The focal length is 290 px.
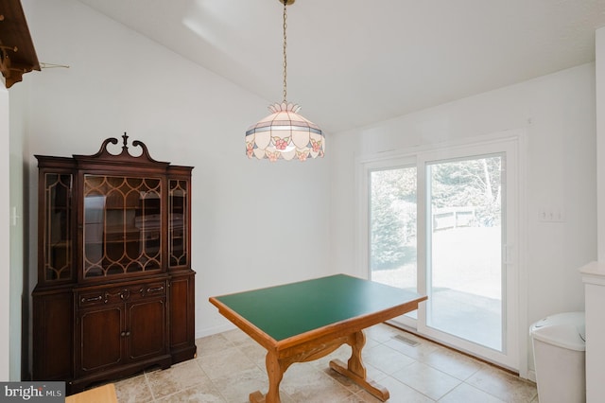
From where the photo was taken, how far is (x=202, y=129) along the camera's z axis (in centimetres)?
346

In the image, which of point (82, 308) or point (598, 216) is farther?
point (82, 308)

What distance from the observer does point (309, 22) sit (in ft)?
8.05

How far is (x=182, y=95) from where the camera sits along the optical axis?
3.34 meters

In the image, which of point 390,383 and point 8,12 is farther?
point 390,383

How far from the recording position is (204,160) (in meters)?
3.46

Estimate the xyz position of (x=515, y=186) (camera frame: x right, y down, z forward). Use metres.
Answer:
(1.91, -0.13, 2.62)

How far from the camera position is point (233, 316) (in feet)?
6.35

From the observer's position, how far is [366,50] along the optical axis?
8.59 ft

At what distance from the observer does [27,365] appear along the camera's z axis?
243 cm

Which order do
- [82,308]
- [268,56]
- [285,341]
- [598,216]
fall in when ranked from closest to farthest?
[285,341] < [598,216] < [82,308] < [268,56]

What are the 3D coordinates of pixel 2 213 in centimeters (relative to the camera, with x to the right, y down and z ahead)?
(-123, 5, 120)

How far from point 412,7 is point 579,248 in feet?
7.35

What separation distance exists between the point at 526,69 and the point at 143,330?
4.01m

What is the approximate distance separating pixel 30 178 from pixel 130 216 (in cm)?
85

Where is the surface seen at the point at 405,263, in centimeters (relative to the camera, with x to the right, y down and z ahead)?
(128, 77, 364)

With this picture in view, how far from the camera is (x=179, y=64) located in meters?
3.33

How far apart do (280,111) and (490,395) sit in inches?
106

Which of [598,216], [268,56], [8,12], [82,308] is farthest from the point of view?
[268,56]

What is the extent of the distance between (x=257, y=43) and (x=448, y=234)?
2.79 m

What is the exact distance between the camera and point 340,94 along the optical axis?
3.43 metres

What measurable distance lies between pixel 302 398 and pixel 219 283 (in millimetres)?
1704

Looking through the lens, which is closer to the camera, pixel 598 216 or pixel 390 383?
pixel 598 216
